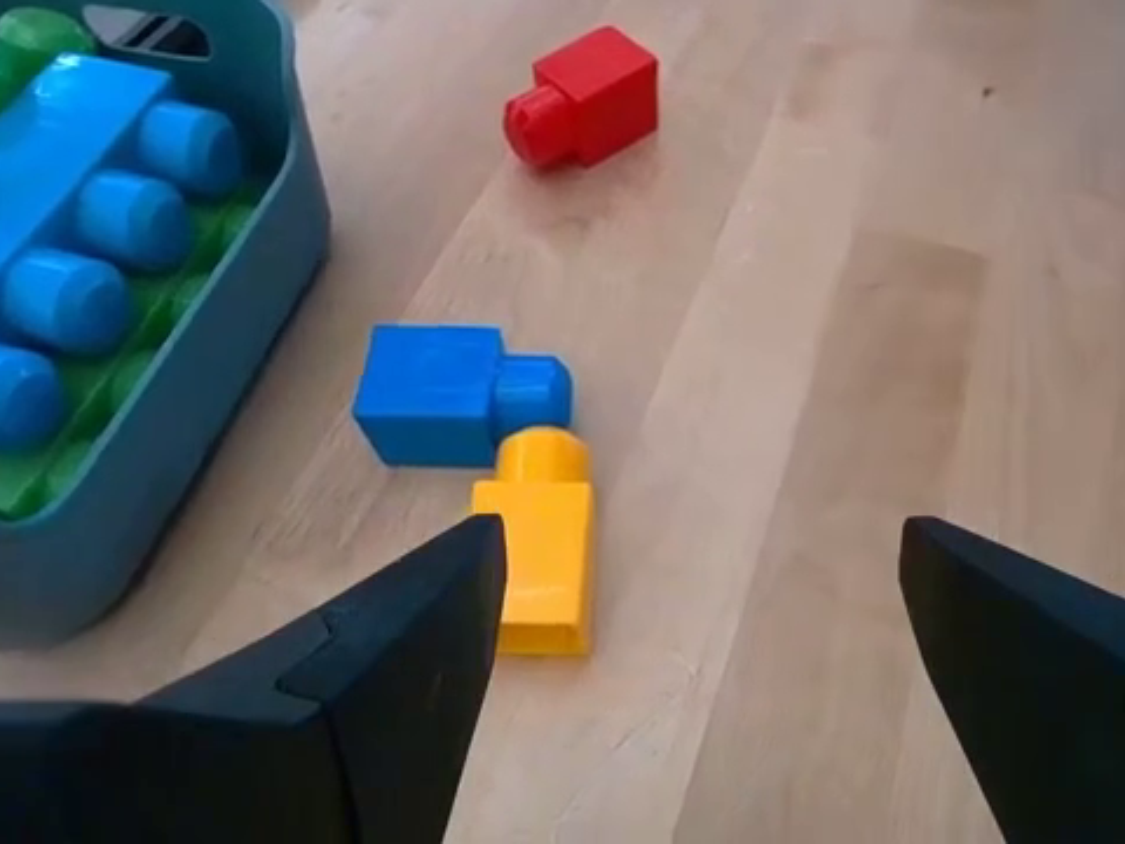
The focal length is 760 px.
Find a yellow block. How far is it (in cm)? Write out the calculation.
Position in the image: (540, 493)
Endpoints: (532, 430), (532, 652)
Apparent span = 652 - 430 = 222 px
Real span: about 5.9 cm
Distance from the camera = focal length * real span / apparent span = 760 * 5.9 / 222 = 20.2 cm
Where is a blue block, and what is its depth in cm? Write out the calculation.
Position in the image: (451, 395)
Endpoints: (357, 396), (570, 396)
Apparent span = 570 - 357 = 213 px
Real span: about 6.0 cm
Distance from the camera = focal length * real span / apparent span = 760 * 6.0 / 213 = 21.4 cm
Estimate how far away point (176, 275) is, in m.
0.23
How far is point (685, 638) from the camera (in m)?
0.21
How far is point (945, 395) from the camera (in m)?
0.24
